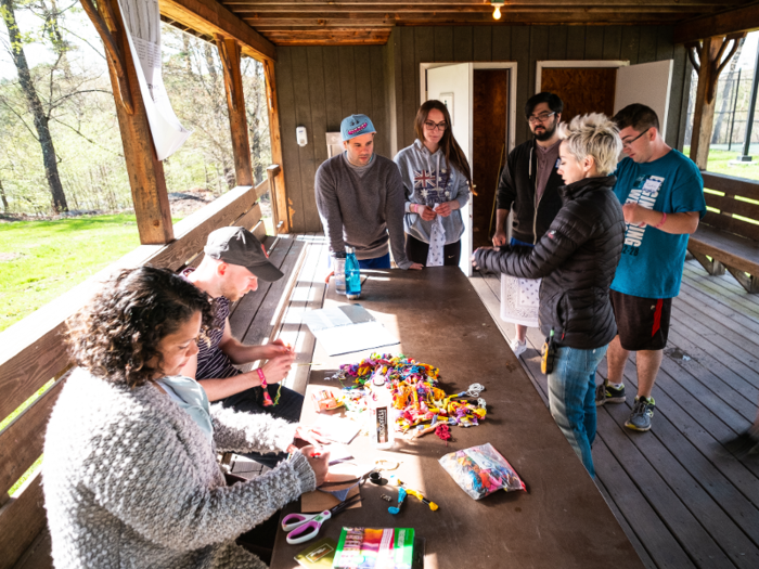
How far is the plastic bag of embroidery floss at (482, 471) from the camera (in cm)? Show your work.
Edges: (439, 460), (526, 490)
Actual size ≈ 21.9 cm
Size in pixels = sqrt((526 - 439)^2 + (490 - 460)^2) = 92 px
Focal length ≈ 500 px
Depth = focal length * actual size / size in pixels = 500 * 21.9 / 92 = 119.0 cm
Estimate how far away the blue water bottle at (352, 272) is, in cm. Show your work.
Edges: (350, 246), (353, 299)
Actual size ≈ 25.2 cm
Size in pixels = sqrt((353 - 350)^2 + (299 - 246)^2) = 53 px
Depth = focal length * actual size / size in pixels = 500 * 25.2 / 53 = 237.7 cm
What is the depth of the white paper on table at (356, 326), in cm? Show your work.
Edges: (303, 315), (399, 342)
Actual size ≈ 39.6 cm
Size in pixels = sqrt((399 - 303)^2 + (342 - 315)^2) = 100 px
Depth = focal length * actual size / size in pixels = 500 * 39.6 / 100 = 198.0 cm
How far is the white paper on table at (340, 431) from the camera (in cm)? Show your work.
Edges: (314, 423), (358, 433)
Actual size ≈ 12.7 cm
Size in pixels = sqrt((358 - 314)^2 + (433 - 423)^2) = 45 px
Depth = focal length * actual size / size in pixels = 500 * 12.7 / 45 = 141.1 cm
